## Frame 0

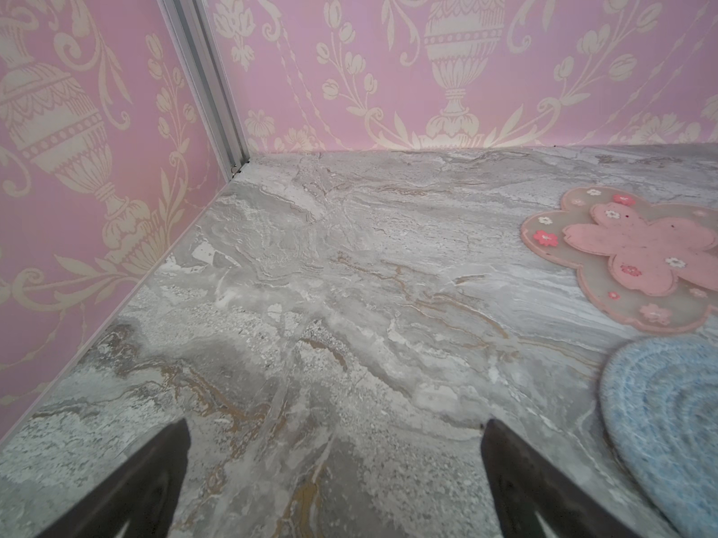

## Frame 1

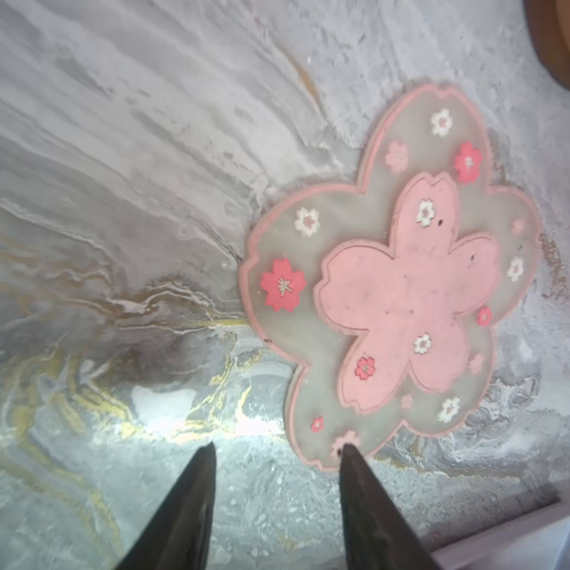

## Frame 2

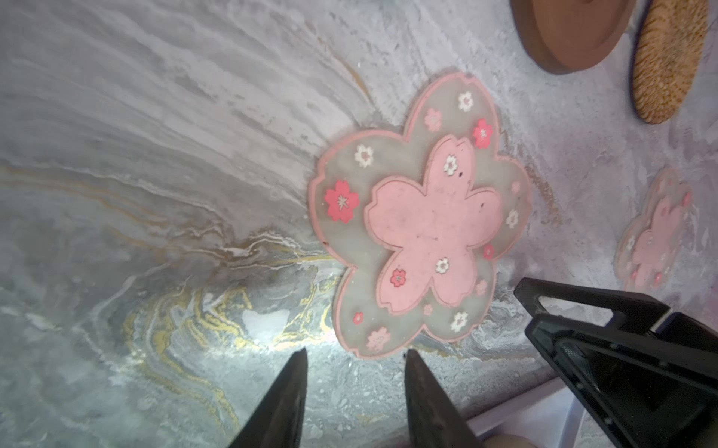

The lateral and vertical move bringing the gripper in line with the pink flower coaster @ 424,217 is 4.0 centimeters right and 2.5 centimeters up.
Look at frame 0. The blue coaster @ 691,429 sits 14.2 centimeters from the camera.
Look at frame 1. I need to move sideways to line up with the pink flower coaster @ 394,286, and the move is 5.1 centimeters right.
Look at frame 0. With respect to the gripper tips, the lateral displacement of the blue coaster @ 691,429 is 16.9 centimeters right.
